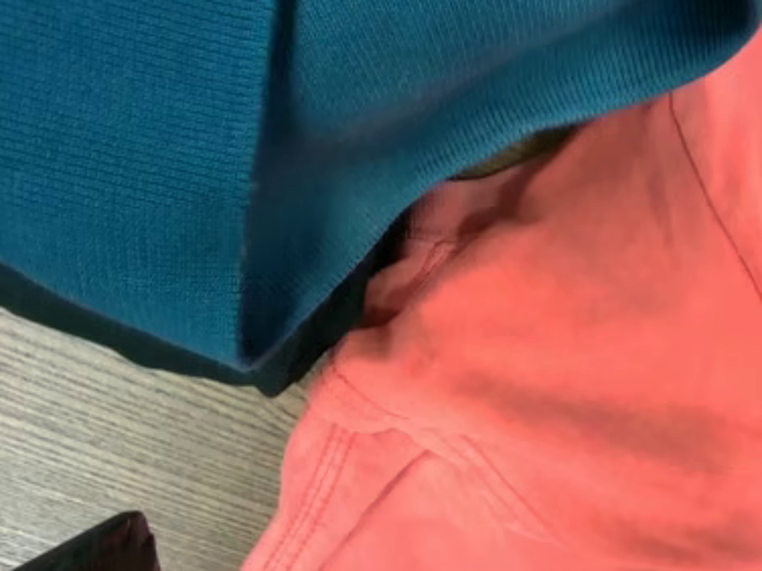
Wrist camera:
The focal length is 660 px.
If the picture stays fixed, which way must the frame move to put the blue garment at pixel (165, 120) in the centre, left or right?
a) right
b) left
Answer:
b) left
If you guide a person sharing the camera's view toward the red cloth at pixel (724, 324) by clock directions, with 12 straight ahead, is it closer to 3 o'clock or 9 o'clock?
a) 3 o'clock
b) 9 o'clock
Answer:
a) 3 o'clock
